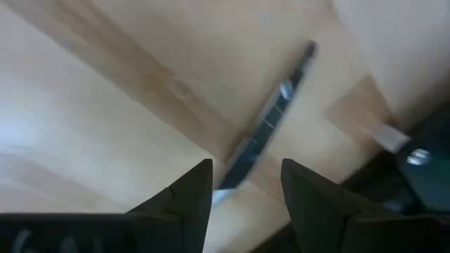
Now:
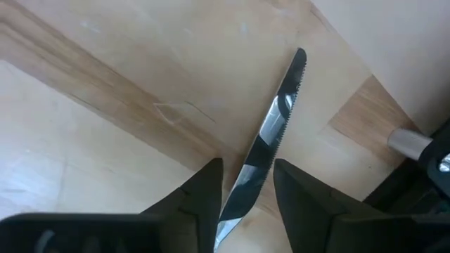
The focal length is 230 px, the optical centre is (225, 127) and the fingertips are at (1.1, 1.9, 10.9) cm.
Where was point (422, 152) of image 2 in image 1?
[399, 146]
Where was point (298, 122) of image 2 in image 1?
[297, 108]
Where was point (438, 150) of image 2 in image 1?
[412, 146]
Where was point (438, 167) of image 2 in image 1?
[406, 159]
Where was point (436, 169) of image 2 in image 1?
[405, 161]
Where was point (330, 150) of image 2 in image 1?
[320, 136]
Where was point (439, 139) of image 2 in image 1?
[416, 137]
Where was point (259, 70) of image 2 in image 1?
[271, 59]
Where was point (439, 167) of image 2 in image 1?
[407, 159]
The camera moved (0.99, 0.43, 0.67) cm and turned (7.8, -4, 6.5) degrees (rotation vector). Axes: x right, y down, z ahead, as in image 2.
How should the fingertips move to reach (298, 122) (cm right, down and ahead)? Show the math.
Match in image 1: (297, 108)
Lens distortion: small
Without the rotation = (297, 108) rotated by (-7.8, 4, -6.5) degrees = (314, 130)
Shift in x = 314 - 298 = 16 px
Pixels from centre = 314 - 225 = 89 px
Depth = (focal length * move right - pixels from centre * move ahead) / shift = (230 * 0.99 - 89 * 0.67) / 16 = (227.7 - 59.63) / 16 = 168.07 / 16 = 10.5 cm
Right of the camera = (x - centre x) * depth / focal length = (298 - 225) * 10.5 / 230 = 3.3 cm
Down from the camera = (y - centre y) * depth / focal length = (122 - 127) * 10.5 / 230 = -0.2 cm
From the fingertips = (right, down, depth) - fingertips = (3.3, -0.2, 10.5) - (1.1, 1.9, 10.9) = (2.2, -2.1, -0.4) cm
Is that point where the fingertips would close? no
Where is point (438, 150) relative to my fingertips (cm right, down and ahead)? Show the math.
Match in image 1: (412, 146)
Lens distortion: small
Without the rotation = (412, 146) rotated by (-7.8, 4, -6.5) degrees = (446, 156)
Shift in x = 446 - 438 = 8 px, too small to triangulate
Depth: about 10.6 cm
Right of the camera = (x - centre x) * depth / focal length = (438 - 225) * 10.6 / 230 = 9.8 cm
Down from the camera = (y - centre y) * depth / focal length = (150 - 127) * 10.6 / 230 = 1.1 cm
From the fingertips = (right, down, depth) - fingertips = (9.8, 1.1, 10.6) - (1.1, 1.9, 10.9) = (8.7, -0.8, -0.3) cm
Is that point where the fingertips would close? no
